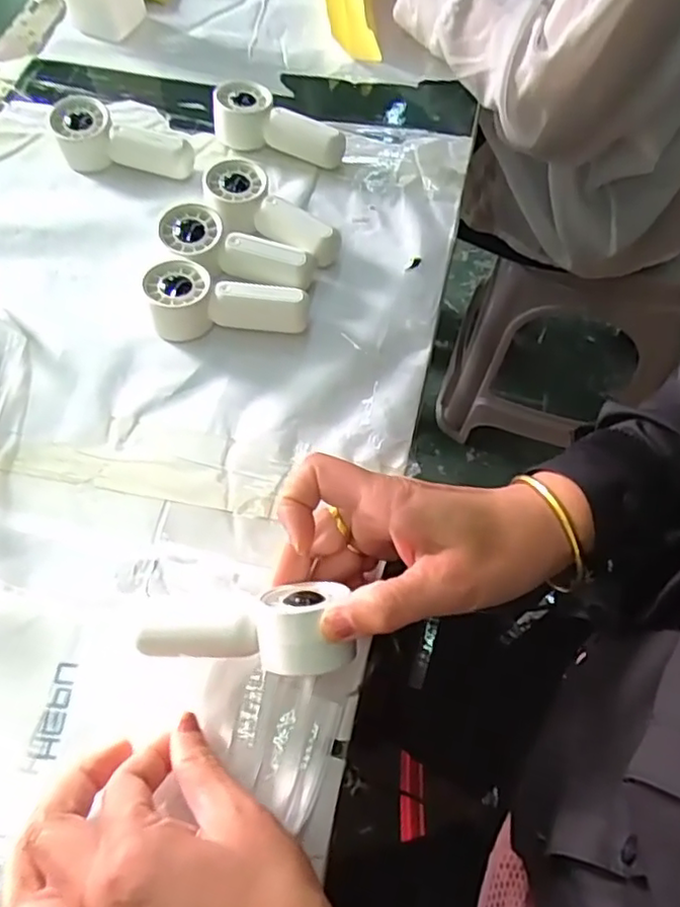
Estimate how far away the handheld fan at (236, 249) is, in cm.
46.1
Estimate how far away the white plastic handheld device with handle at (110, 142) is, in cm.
51.4
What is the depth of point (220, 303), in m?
0.43
